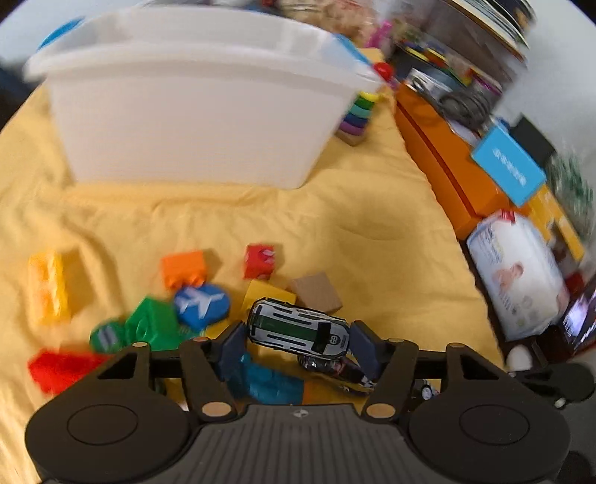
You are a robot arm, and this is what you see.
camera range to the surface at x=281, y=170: 9.4 inches
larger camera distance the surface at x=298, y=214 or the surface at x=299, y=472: the surface at x=298, y=214
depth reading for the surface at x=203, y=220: 8.3 inches
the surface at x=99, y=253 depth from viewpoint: 6.5 inches
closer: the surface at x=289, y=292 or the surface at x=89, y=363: the surface at x=89, y=363
